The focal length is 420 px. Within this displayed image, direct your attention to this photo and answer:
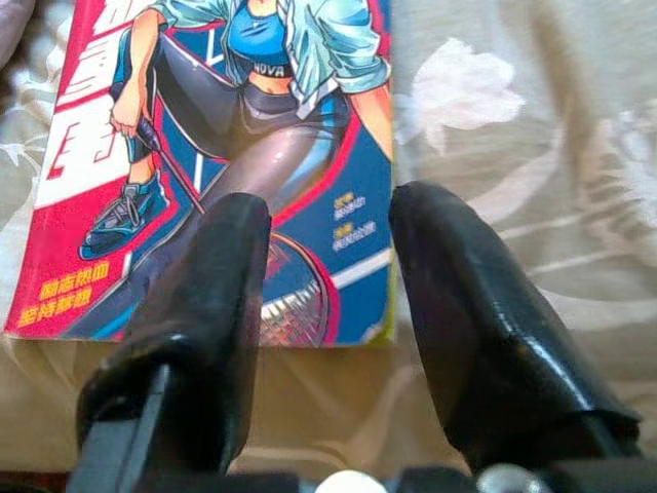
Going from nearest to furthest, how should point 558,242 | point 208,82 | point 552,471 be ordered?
point 552,471
point 558,242
point 208,82

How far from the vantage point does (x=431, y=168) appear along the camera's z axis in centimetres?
13.9

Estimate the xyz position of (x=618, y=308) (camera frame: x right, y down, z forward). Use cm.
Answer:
(9.0, 2.0, 12.3)

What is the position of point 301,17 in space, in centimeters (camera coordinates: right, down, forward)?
(-0.9, -8.8, 15.8)

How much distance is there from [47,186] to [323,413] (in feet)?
0.461

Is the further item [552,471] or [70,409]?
[70,409]

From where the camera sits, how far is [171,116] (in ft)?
0.526

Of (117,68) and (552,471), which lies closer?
(552,471)

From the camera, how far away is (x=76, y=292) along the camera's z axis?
14.9cm

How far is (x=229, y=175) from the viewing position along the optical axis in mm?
149

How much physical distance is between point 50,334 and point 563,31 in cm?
21.4

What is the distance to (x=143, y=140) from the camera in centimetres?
16.1

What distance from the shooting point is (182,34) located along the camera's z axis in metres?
0.170

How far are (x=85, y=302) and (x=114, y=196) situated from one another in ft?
0.135

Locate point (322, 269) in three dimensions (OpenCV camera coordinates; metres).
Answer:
(-0.001, 0.009, 0.132)

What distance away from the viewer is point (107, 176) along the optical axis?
16.0 centimetres

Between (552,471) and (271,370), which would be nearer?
(552,471)

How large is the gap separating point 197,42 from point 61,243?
3.83 inches

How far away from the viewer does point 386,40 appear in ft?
0.495

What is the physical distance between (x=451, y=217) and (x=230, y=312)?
4.2cm

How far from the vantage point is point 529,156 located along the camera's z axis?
0.445ft

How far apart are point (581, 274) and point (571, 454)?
8.5 cm

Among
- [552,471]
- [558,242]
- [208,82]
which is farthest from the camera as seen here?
[208,82]
